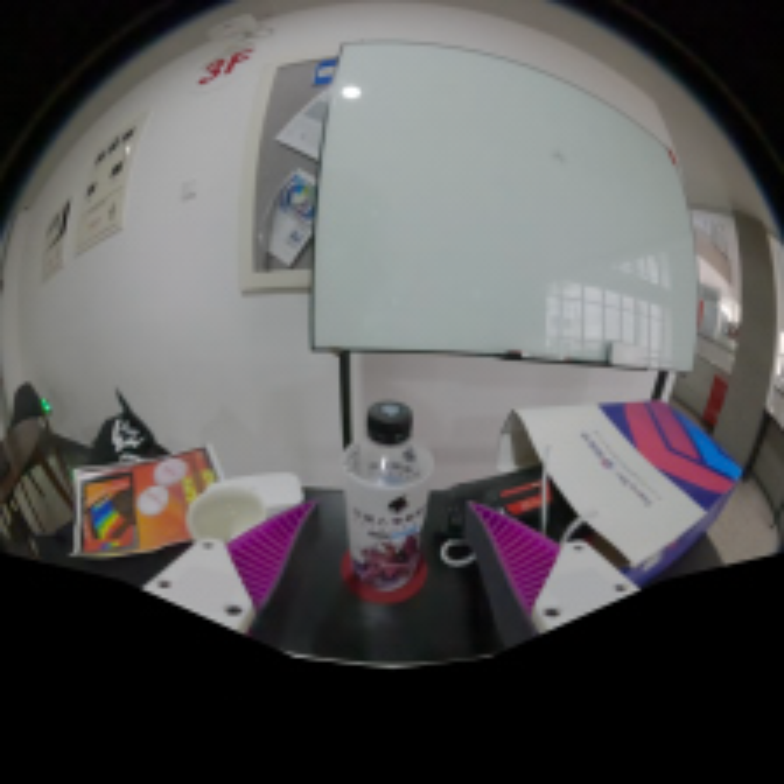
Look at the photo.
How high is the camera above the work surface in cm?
28.6 cm
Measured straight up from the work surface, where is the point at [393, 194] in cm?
43.0 cm
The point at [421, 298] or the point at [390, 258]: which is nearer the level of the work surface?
the point at [421, 298]
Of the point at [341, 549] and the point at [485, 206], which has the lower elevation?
the point at [341, 549]
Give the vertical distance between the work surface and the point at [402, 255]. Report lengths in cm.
30.1 cm
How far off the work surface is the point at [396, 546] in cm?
8.7 cm
